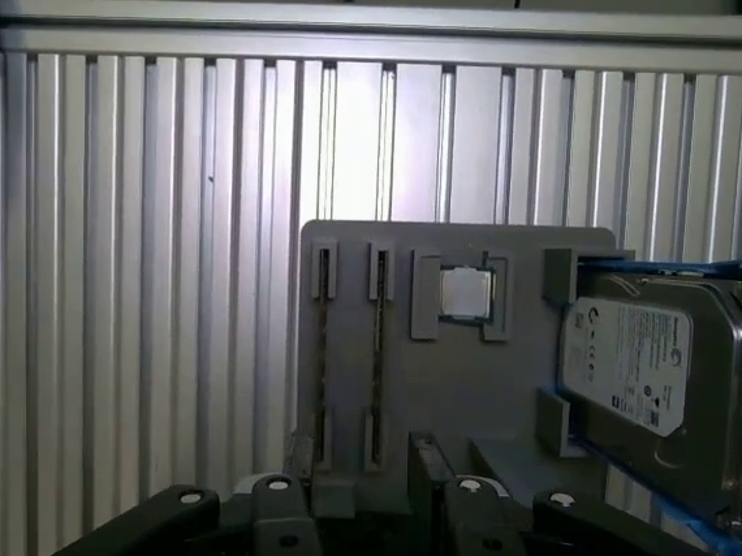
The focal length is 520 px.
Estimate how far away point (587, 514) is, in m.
0.10
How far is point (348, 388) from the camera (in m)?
0.34
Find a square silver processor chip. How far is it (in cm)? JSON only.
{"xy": [466, 294], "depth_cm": 32.7}
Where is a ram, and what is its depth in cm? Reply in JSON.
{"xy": [322, 353], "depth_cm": 33.6}
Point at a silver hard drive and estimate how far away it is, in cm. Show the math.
Pixel: (639, 361)
Endpoints: (650, 275), (650, 486)
Apparent size = 486 − 275 = 211 px
Real size ≈ 9.9 cm
Depth = focal length × real size ÷ apparent size = 520 × 9.9 ÷ 211 = 24.4 cm
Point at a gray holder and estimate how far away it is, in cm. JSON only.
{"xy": [428, 397], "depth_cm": 33.9}
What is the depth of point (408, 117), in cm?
33.6
